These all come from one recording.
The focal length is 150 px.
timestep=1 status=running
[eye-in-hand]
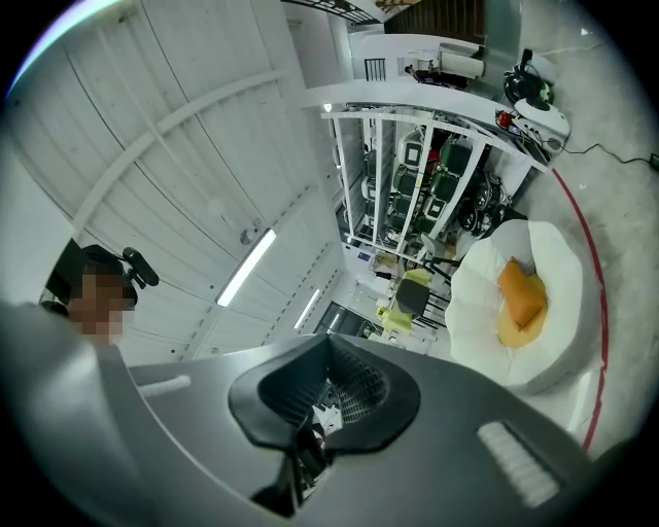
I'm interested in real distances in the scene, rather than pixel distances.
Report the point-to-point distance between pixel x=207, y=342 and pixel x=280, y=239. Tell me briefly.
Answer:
About 2.17m.
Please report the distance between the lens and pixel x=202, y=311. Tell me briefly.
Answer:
I'd say 1.76m.
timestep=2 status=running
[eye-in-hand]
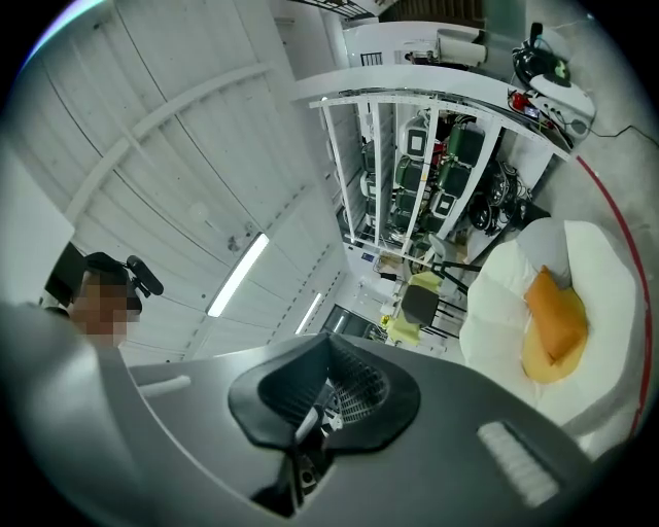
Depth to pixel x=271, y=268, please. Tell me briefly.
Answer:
2.67m, roughly.
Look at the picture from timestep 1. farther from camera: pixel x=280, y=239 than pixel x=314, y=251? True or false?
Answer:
False
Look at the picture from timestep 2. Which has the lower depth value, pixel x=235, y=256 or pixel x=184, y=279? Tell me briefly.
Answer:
Pixel x=184, y=279 is closer to the camera.
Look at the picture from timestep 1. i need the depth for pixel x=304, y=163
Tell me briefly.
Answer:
Looks like 2.44m.
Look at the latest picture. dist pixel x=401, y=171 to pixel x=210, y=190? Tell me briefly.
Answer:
That's roughly 1.97m.
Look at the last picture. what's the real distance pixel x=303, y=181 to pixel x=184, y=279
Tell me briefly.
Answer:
roughly 2.30m
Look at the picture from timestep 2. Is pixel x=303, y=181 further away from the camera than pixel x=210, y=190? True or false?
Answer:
True
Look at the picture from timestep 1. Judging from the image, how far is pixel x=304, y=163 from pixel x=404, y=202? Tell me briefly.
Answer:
I'd say 1.81m.
